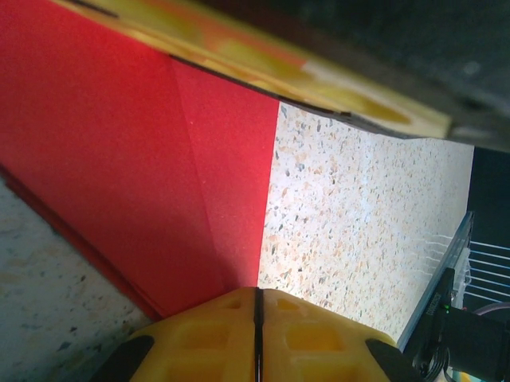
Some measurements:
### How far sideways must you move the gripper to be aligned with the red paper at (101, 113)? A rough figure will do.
The side offset from the fingertips to the red paper at (101, 113) works out to 3 cm to the left.

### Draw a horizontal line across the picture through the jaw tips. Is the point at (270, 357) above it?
No.

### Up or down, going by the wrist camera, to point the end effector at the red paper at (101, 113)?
To line up on the red paper at (101, 113), the camera view shows the gripper should go up.

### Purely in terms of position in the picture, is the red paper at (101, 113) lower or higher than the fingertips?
In the picture, the red paper at (101, 113) appears higher than the fingertips.

